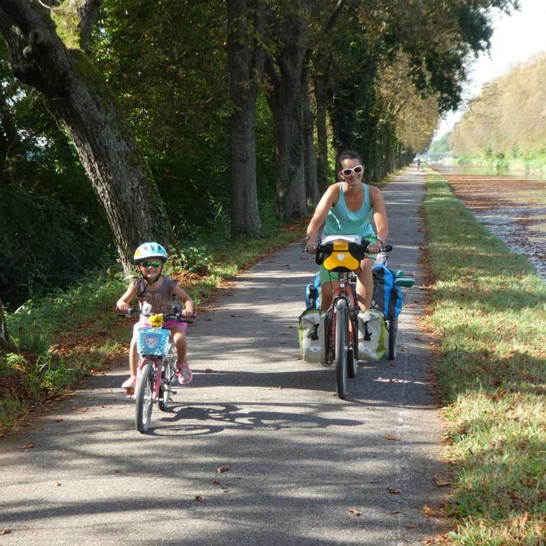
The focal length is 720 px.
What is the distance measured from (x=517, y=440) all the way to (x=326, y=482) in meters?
1.45

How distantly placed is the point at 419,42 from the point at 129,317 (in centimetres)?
1644

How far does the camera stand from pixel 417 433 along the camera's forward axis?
5355 millimetres

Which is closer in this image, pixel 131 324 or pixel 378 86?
pixel 131 324

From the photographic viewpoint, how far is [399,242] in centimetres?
1848

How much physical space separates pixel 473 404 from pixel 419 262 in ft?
30.2

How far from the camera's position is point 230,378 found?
6.97 meters

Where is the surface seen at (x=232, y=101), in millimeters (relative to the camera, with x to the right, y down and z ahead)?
(-970, -4052, 17078)

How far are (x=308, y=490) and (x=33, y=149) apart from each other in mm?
15671

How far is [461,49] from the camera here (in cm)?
2542

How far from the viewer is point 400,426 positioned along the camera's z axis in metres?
5.50

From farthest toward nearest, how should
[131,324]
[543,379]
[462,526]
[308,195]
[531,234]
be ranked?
1. [308,195]
2. [531,234]
3. [131,324]
4. [543,379]
5. [462,526]

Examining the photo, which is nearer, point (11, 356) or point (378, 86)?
point (11, 356)

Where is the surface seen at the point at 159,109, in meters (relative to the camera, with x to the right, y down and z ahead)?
(-2.99, -4.29, 18.91)

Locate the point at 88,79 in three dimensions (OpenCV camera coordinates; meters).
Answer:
(-2.77, -2.91, 10.83)

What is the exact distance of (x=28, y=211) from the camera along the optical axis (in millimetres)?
17250

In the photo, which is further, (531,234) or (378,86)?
(378,86)

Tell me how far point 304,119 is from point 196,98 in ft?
22.7

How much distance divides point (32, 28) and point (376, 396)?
22.8 ft

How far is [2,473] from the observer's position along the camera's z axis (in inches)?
191

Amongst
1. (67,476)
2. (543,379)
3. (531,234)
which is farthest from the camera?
(531,234)

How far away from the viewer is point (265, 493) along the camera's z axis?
4.36m

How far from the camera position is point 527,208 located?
33.4m
